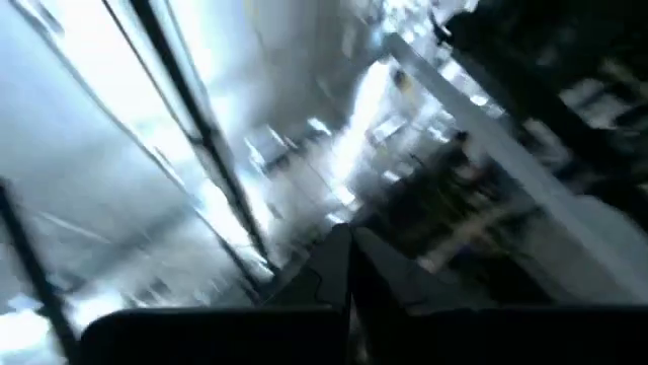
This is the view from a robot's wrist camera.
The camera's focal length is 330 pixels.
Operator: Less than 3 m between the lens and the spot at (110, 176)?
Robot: Yes
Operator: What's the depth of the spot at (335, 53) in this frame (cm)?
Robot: 209.3 cm
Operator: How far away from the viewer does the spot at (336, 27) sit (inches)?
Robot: 77.4 in
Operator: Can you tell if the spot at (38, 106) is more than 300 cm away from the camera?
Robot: No
